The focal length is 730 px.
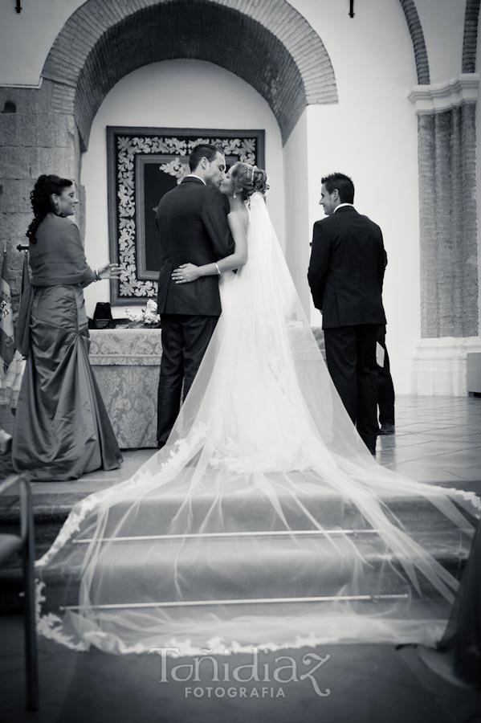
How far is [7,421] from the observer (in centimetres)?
595

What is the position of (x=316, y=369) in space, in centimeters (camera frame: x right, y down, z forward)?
(42, 5, 398)

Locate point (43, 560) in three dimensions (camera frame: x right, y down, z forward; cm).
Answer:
(-75, 76, 280)

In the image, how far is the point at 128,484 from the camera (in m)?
3.22

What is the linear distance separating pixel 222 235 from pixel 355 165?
18.4 ft

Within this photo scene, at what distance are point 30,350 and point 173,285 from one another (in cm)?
83

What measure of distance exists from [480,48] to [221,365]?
6.88 meters

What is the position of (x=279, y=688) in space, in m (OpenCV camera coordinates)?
(0.11, 0.92, 2.05)

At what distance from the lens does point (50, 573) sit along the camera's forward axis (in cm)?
272

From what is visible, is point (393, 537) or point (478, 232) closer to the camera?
point (393, 537)

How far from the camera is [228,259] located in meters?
3.87

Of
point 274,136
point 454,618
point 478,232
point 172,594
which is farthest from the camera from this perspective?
point 274,136

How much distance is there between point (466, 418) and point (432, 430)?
834 mm

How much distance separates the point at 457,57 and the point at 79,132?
4.71 metres

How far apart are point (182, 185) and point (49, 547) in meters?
2.00

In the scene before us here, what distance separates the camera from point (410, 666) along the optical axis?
2150mm

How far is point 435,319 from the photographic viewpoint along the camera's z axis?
354 inches

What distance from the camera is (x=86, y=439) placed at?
12.4 feet

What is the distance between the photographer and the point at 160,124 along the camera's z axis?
1010 centimetres

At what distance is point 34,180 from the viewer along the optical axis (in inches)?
323

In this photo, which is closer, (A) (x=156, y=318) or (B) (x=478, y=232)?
(A) (x=156, y=318)

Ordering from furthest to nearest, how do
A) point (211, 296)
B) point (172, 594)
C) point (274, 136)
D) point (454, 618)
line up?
point (274, 136), point (211, 296), point (172, 594), point (454, 618)
